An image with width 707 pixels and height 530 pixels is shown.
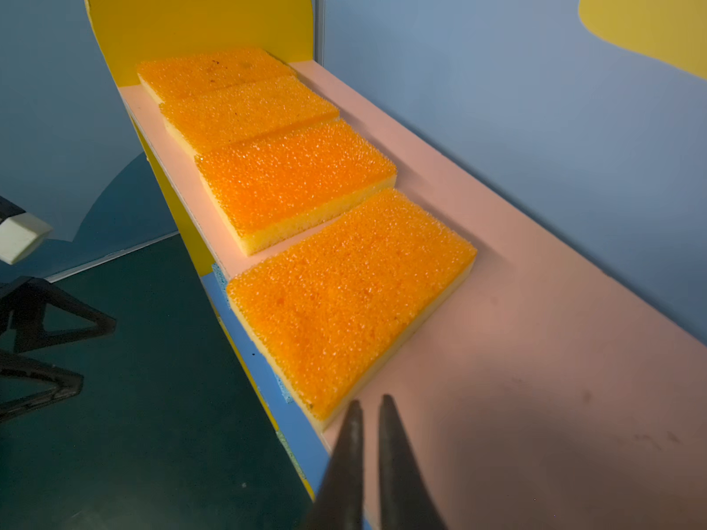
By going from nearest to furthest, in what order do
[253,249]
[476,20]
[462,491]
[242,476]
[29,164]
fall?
[462,491], [253,249], [476,20], [242,476], [29,164]

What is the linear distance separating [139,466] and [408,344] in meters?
0.499

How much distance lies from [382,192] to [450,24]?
0.362 metres

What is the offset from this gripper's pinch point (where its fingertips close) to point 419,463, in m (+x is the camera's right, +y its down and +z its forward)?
(0.023, 0.029, 0.025)

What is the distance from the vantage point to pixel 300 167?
19.3 cm

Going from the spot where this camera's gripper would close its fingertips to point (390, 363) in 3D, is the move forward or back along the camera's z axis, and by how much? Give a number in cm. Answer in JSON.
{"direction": "forward", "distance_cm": 4.5}

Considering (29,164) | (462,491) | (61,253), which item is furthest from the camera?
(61,253)

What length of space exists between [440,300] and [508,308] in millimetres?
44

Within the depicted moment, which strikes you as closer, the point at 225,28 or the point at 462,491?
the point at 462,491

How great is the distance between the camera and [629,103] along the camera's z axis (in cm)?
28.3

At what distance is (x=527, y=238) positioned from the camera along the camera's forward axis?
0.676 ft

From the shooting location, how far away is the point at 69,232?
24.44 inches

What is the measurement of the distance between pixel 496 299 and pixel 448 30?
1.326 feet

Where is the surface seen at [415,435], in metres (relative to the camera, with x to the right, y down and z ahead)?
(0.026, 0.066, 0.128)

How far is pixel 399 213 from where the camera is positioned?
0.578ft

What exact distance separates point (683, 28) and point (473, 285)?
1.003ft

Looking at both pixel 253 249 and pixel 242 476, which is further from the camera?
pixel 242 476

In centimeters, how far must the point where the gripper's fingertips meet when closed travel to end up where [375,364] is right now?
3.1

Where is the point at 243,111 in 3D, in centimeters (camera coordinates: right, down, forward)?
(-8.3, -11.1, 22.4)

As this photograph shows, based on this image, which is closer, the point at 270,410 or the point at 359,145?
the point at 359,145

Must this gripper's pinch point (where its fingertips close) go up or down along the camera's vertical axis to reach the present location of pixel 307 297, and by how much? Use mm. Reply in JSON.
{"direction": "up", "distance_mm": 31}

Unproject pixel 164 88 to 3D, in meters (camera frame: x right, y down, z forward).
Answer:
(-0.147, -0.130, 0.230)

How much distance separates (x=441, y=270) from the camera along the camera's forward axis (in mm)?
154

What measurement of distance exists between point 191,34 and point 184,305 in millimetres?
466

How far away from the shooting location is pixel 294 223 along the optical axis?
17.7cm

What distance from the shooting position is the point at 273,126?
217 millimetres

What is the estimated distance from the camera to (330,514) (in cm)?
6.0
